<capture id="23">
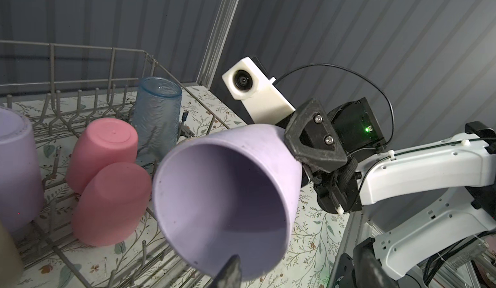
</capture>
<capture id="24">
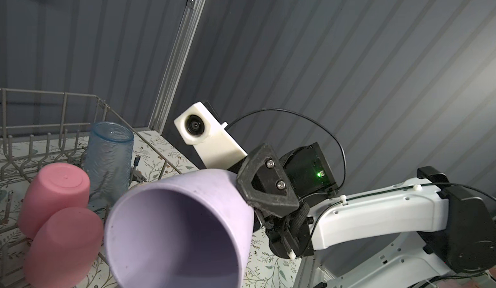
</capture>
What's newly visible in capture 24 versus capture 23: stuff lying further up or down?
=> Up
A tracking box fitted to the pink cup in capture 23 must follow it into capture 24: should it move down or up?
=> Down
